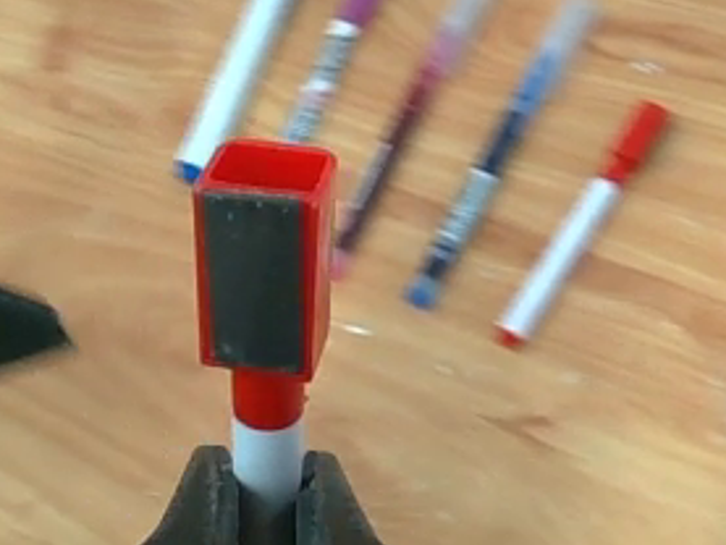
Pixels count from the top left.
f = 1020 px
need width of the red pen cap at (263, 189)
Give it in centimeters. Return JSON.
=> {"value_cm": 1.4}
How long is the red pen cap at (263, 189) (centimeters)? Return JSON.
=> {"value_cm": 2.5}
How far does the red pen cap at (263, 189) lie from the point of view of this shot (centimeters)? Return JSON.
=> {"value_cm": 10.3}
